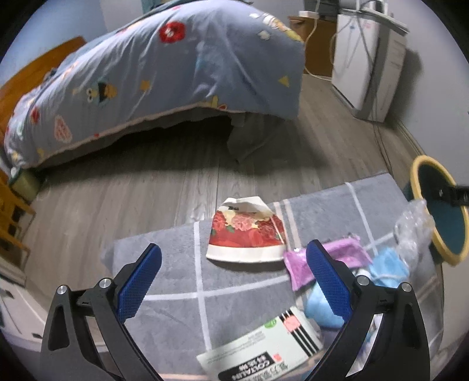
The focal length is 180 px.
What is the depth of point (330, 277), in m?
0.08
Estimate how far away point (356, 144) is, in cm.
64.1
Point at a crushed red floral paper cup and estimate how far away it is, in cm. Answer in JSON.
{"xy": [246, 233], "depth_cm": 21.3}
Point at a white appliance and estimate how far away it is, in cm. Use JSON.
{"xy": [355, 66], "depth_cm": 59.7}
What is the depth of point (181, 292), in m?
0.20
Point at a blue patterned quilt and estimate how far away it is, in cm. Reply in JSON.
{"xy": [227, 56], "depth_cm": 35.8}
